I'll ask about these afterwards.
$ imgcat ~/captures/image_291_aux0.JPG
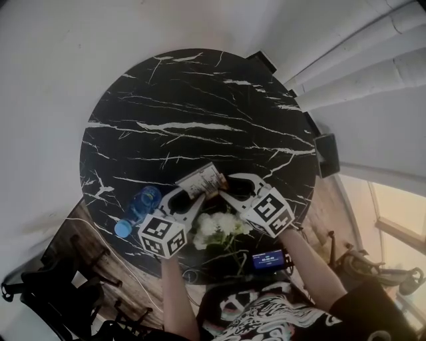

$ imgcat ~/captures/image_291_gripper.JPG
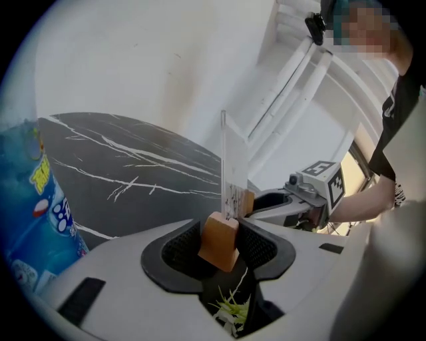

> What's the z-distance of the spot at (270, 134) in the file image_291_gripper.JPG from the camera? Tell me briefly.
Depth: 0.555 meters.
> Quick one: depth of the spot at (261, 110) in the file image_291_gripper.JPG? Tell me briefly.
Somewhere near 0.534 meters.
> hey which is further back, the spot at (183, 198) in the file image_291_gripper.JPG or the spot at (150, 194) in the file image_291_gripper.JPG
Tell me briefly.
The spot at (183, 198) in the file image_291_gripper.JPG lies farther out.
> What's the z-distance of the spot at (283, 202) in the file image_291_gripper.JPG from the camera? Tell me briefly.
0.167 meters, roughly.
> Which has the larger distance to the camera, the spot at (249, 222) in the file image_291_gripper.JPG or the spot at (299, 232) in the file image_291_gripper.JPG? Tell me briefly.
The spot at (249, 222) in the file image_291_gripper.JPG is the farther one.
